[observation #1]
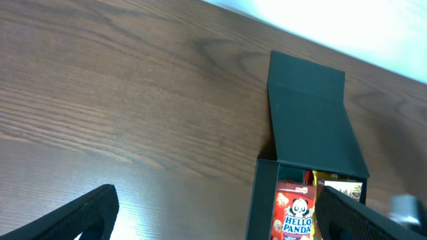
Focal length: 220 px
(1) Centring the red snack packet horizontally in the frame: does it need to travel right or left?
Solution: left
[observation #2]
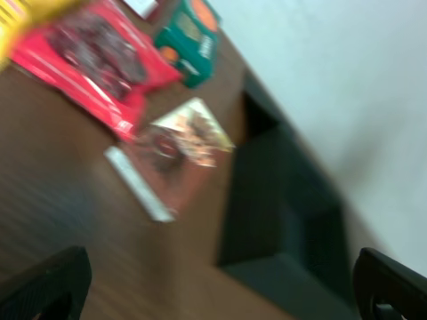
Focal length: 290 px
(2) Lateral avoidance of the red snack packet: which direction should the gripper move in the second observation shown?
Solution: right
